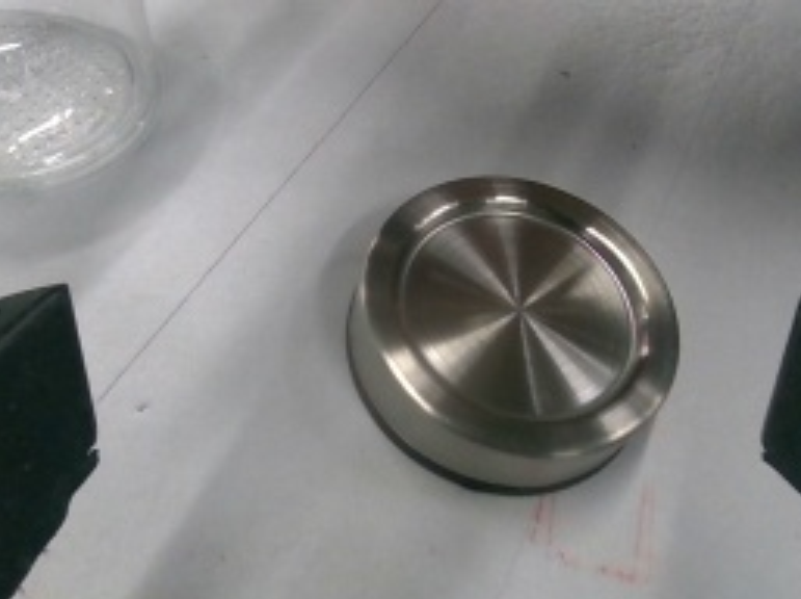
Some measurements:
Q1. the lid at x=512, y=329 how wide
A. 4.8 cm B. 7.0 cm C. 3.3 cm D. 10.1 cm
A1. B.

